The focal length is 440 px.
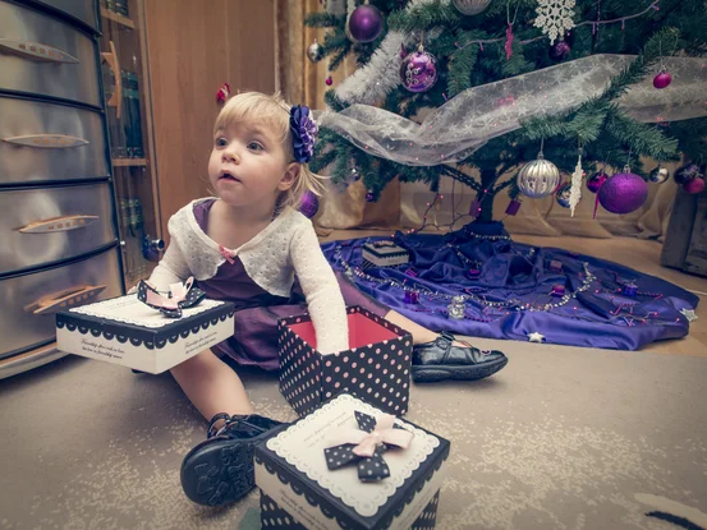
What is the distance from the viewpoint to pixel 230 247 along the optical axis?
907 millimetres

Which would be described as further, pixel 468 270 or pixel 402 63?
pixel 468 270

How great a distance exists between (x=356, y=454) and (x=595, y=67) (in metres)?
1.23

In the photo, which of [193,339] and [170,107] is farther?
[170,107]

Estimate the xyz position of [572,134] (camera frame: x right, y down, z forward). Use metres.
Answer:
(0.57, -0.34, 1.16)

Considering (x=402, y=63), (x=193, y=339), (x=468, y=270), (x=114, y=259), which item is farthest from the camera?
(x=468, y=270)

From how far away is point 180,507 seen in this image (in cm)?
60

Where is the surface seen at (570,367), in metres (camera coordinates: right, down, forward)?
(0.52, 0.24, 1.05)

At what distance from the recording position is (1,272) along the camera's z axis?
82cm

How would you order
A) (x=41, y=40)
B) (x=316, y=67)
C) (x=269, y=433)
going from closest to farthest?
(x=269, y=433)
(x=41, y=40)
(x=316, y=67)

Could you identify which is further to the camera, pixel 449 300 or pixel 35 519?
pixel 449 300

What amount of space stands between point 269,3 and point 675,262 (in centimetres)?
230

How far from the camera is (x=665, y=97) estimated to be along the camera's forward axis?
4.02 ft

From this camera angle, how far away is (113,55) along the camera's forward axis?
3.91 ft

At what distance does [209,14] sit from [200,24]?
0.28 feet

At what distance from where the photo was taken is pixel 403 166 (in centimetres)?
157

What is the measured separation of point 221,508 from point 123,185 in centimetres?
127

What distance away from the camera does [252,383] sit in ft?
3.04

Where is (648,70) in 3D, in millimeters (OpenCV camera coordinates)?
(749, -493, 1119)

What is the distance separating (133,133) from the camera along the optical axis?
154cm

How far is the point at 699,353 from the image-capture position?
1.15 meters

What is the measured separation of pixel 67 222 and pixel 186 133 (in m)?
0.93

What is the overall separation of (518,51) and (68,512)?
145cm
